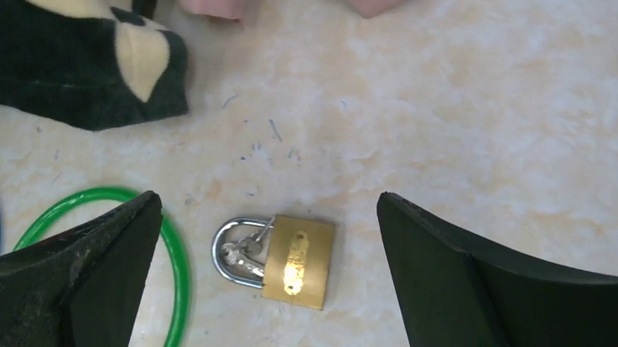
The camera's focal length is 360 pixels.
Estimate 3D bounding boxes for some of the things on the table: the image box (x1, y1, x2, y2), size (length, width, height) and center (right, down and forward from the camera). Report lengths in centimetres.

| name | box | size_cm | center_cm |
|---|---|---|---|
| brass padlock | [211, 215, 335, 310] | [10.1, 6.5, 1.8] | [-3.3, 6.6, 30.2] |

